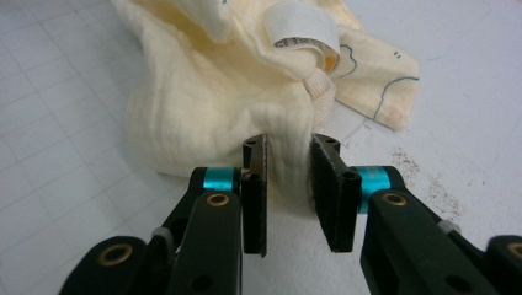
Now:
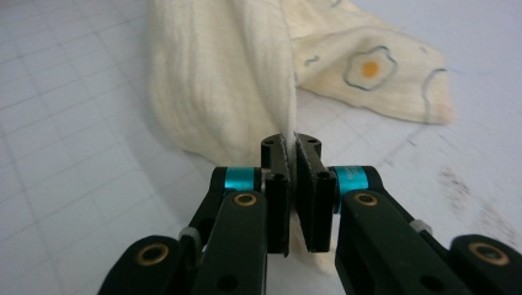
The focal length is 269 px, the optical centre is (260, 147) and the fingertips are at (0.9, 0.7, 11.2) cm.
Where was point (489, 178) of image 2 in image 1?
[436, 156]
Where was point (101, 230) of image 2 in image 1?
[50, 228]
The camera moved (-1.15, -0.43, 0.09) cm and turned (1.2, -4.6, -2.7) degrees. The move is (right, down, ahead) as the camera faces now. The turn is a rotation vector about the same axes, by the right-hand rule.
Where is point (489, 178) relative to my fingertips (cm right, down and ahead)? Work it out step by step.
Match in image 1: (436, 156)
Lens distortion: small
Without the rotation = (436, 156) rotated by (-1.2, 4.6, 2.7) degrees = (468, 172)
Shift in x = 468 - 489 = -21 px
Pixels from centre = 468 - 260 = 208 px
Depth = (focal length × move right - pixels from centre × move ahead) / shift = (269 × (-1.15) - 208 × 0.09) / (-21) = (-309.35 - 18.72) / (-21) = -328.07 / (-21) = 15.6 cm
Right of the camera ≈ 13.4 cm
Down from the camera ≈ 1.9 cm
Offset = (right, down, depth) - fingertips = (13.4, 1.9, 15.6) - (0.9, 0.7, 11.2) = (12.5, 1.2, 4.4) cm
If I closed now, would that point be between the fingertips? no
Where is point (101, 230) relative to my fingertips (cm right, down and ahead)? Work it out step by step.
Match in image 1: (50, 228)
Lens distortion: small
Without the rotation = (50, 228) rotated by (-1.2, 4.6, 2.7) degrees = (78, 220)
Shift in x = 78 - 101 = -23 px
Pixels from centre = 78 - 260 = -182 px
Depth = (focal length × move right - pixels from centre × move ahead) / shift = (269 × (-1.15) - (-182) × 0.09) / (-23) = (-309.35 - (-16.38)) / (-23) = -292.97 / (-23) = 12.7 cm
Right of the camera = (x - centre x) × depth / focal length = (101 - 260) × 12.7 / 269 = -7.5 cm
Down from the camera = (y - centre y) × depth / focal length = (230 - 147) × 12.7 / 269 = 3.9 cm
Offset = (right, down, depth) - fingertips = (-7.5, 3.9, 12.7) - (0.9, 0.7, 11.2) = (-8.4, 3.2, 1.5) cm
If I closed now, would that point be between the fingertips? no
